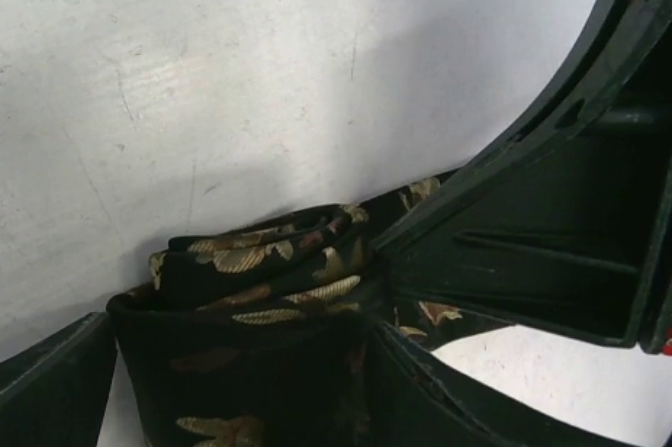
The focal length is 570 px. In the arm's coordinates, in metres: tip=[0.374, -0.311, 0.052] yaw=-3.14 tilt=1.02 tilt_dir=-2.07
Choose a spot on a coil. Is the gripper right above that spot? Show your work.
Coil: at (253, 389)
Spot straight below the gripper: (237, 330)
Gap right in the picture ~ -0.007 m (measured in the arm's xy plane; from this camera angle, the point appears right of the landing spot)
Gap up in the picture ~ -0.011 m
Picture right, in the arm's axes = (cos(yaw), sin(yaw)) = (cos(-3.14), sin(-3.14)) = (-1.000, -0.002)
Picture up, in the arm's axes = (-sin(yaw), cos(yaw)) = (0.002, -1.000)
Move = gap right * picture right + gap up * picture up = -0.007 * (-1.000, -0.002) + (-0.011) * (0.002, -1.000) = (0.007, 0.011) m
Target = tip + move = (0.374, -0.311) + (0.007, 0.011) = (0.381, -0.300) m
Distance to move = sqrt(0.007**2 + 0.011**2) = 0.013 m
Lined up (within 0.02 m)? 0.013 < 0.02, so yes
